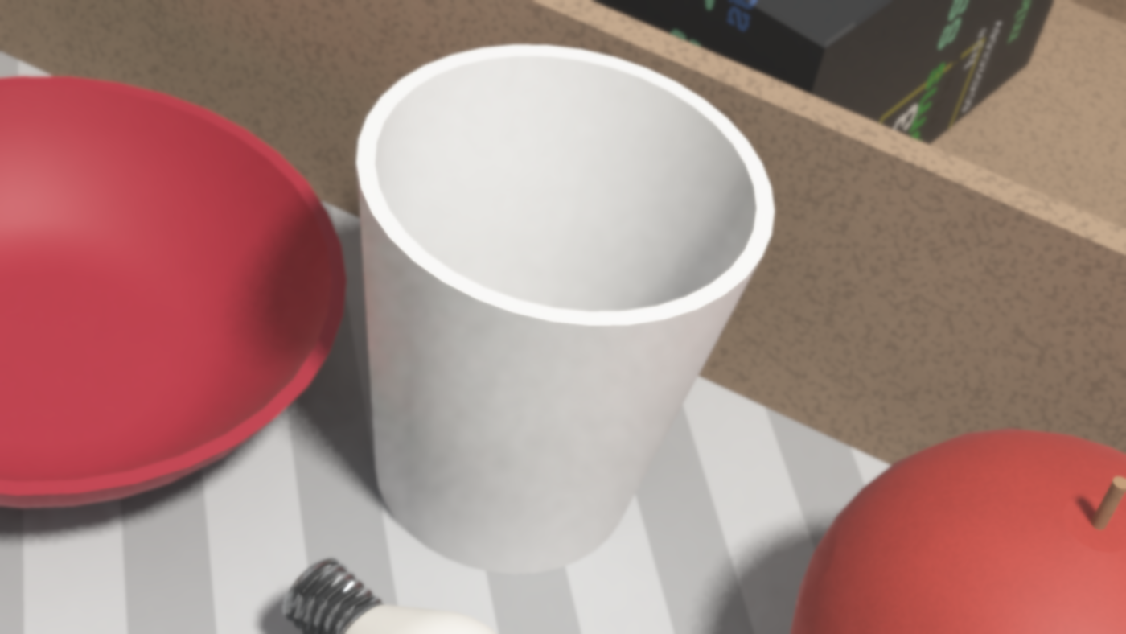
3D dist the point at 499,472 to the point at 1015,254:
106 millimeters
the point at 640,452 camera distance:
369 millimeters
3D dist the cup located at 552,224 to the point at 640,452:
54 millimeters
the point at 1015,254 depth value:
379 millimeters
the cup located at 552,224 depth from viewpoint:
397 millimeters
